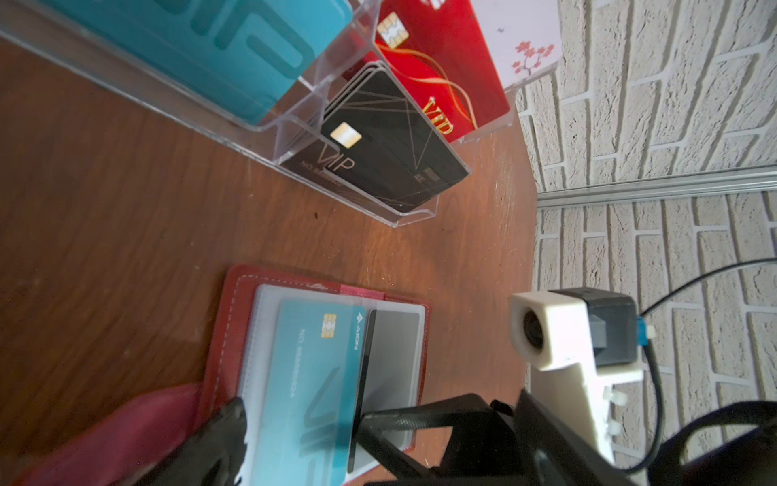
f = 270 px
Ignoring sideways offset, the red VIP card at pixel (435,29) is ahead of the fingertips along the tool axis by 6.9 cm.
To center on the teal VIP card at pixel (306,426), the arm must translate left.
The red VIP card at pixel (435,29) is positioned to the gripper's right.
The axial distance from the jaws to the teal VIP card at pixel (306,426) is 1.6 cm.
